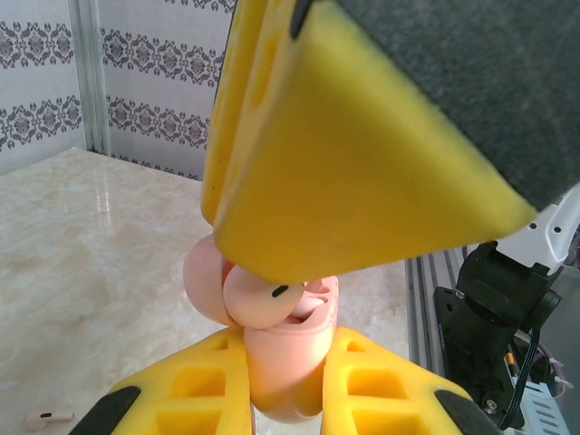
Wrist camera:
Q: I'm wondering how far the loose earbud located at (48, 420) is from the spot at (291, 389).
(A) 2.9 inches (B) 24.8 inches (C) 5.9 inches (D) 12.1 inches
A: D
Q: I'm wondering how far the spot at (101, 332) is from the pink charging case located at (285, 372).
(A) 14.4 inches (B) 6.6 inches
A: A
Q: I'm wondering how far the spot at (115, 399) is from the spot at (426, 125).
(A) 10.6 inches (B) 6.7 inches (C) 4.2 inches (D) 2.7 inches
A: D
